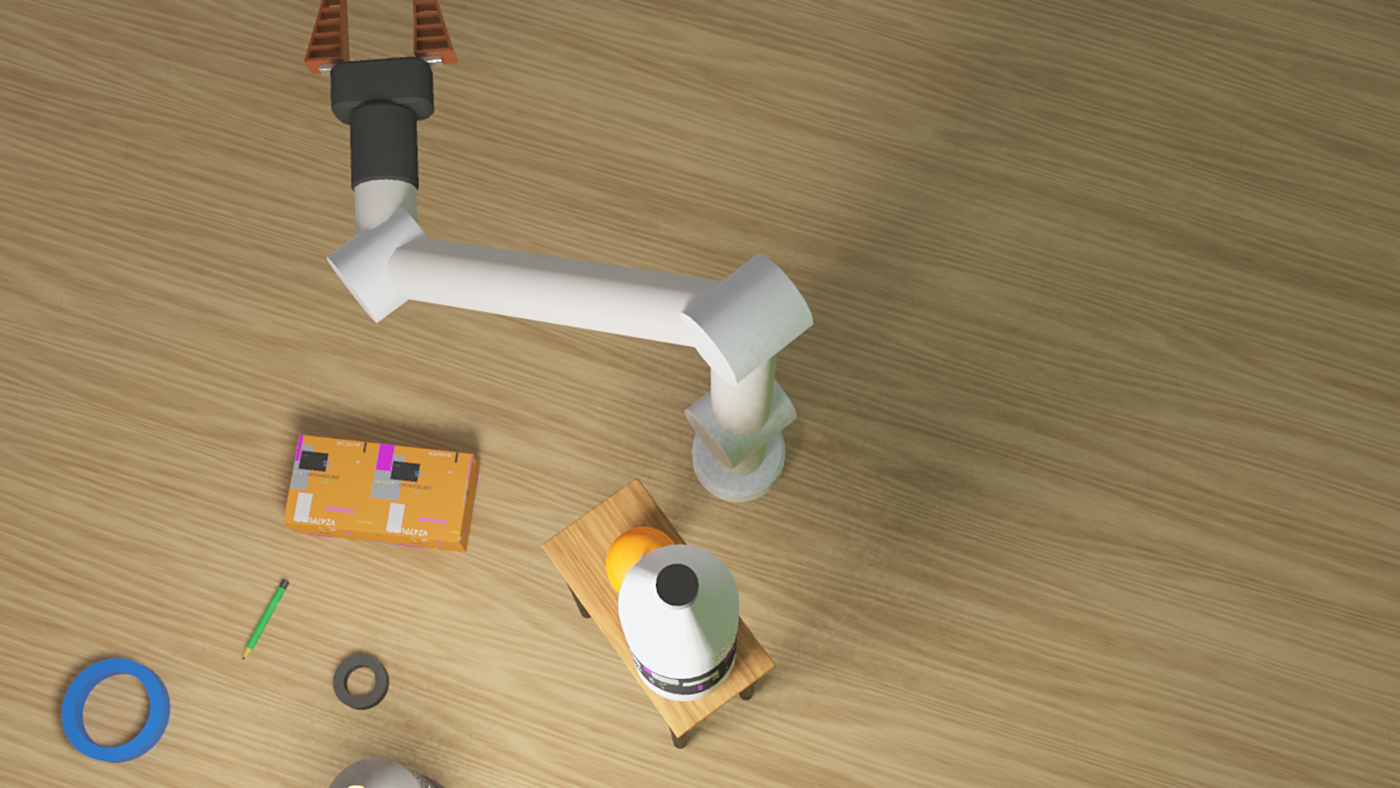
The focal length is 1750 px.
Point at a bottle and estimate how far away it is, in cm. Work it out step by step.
Position in the image: (681, 621)
Opposite edges: (621, 623), (737, 623)
Apparent size = 737 − 621 = 116 px
Actual size ≈ 8.3 cm
Depth = focal length × actual size / apparent size = 1750 × 8.3 / 116 = 125.2 cm
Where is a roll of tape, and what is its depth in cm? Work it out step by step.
Position in the image: (346, 672)
Opposite edges: (341, 662), (380, 701)
Apparent size = √((380 − 341)² + (701 − 662)²) = 55 px
Actual size ≈ 5.6 cm
Depth = focal length × actual size / apparent size = 1750 × 5.6 / 55 = 178.2 cm
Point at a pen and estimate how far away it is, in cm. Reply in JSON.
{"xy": [266, 617], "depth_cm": 179.0}
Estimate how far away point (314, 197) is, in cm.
192.9
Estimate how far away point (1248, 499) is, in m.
1.825
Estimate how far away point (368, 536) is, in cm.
179.1
